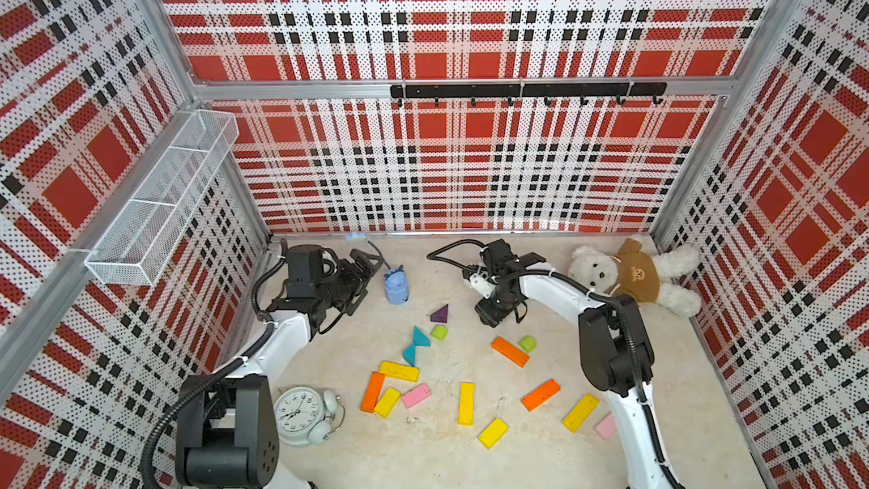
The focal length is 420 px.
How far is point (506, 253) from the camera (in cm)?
86.8
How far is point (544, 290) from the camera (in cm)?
71.2
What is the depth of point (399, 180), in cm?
114.9
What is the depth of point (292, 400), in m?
0.872
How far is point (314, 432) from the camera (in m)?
0.823
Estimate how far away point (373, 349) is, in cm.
99.4
